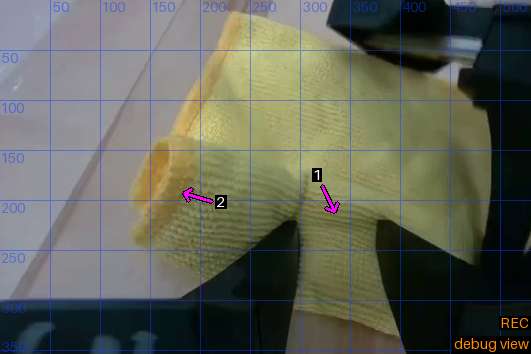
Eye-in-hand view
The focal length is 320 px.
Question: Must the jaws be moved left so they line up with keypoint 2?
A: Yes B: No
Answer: A

